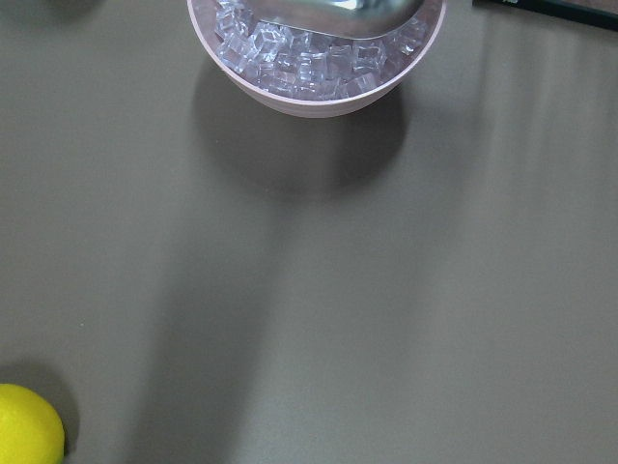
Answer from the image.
- If I'm looking through this camera, how far away is pixel (387,302) (millimetres)? Answer in JSON.
- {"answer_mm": 397}
- If I'm looking through this camera, how far away is pixel (301,376) (millimetres)? Answer in JSON.
- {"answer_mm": 387}
- If I'm looking through this camera, how far away is pixel (320,250) (millimetres)? Answer in JSON.
- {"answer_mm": 405}
